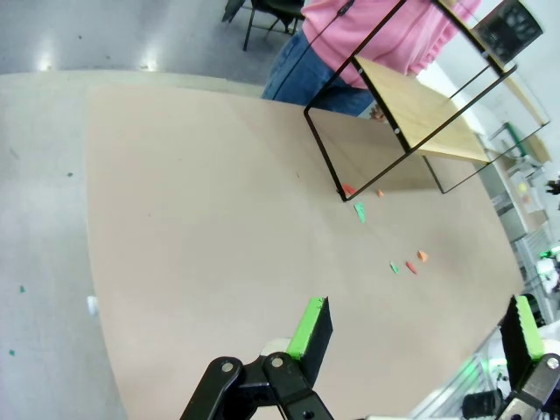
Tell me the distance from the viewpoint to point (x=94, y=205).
34.5 cm
